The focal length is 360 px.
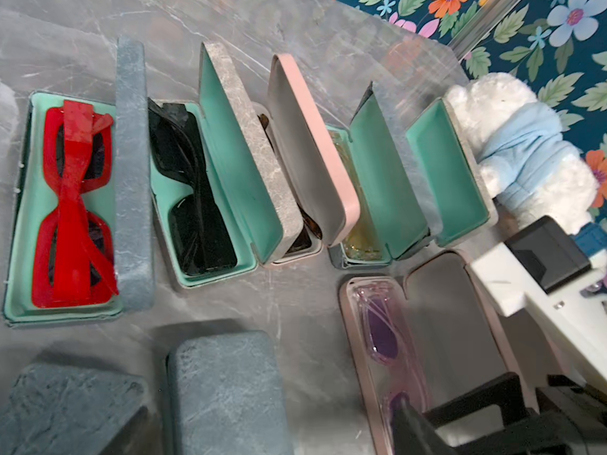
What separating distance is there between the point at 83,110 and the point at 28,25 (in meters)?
0.11

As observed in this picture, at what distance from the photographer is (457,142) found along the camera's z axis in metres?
0.40

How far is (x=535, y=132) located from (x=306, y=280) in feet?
1.24

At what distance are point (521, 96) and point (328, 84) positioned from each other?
26.6cm

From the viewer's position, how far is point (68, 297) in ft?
0.67

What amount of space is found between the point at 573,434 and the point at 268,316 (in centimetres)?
19.5

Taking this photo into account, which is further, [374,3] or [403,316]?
[374,3]

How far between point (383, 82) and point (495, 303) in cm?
46.5

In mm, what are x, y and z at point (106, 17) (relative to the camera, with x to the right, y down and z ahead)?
(-195, -195, 337)

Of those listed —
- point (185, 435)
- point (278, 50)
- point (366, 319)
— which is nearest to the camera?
point (185, 435)

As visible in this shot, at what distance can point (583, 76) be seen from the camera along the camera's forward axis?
0.65 metres

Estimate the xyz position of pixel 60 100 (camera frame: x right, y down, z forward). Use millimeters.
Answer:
(-185, -90, 258)

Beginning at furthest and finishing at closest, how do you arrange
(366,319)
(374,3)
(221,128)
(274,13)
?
1. (374,3)
2. (274,13)
3. (366,319)
4. (221,128)

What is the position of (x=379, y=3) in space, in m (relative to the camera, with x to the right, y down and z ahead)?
(0.145, -0.405, 0.680)

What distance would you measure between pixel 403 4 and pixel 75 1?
0.59 m

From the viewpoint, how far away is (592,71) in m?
0.64

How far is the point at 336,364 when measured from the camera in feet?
0.97

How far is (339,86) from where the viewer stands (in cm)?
48.6

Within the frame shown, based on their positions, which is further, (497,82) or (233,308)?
(497,82)

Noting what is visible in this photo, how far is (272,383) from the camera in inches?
9.06

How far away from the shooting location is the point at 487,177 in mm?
464

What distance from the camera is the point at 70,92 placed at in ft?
0.92

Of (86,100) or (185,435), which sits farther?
(86,100)
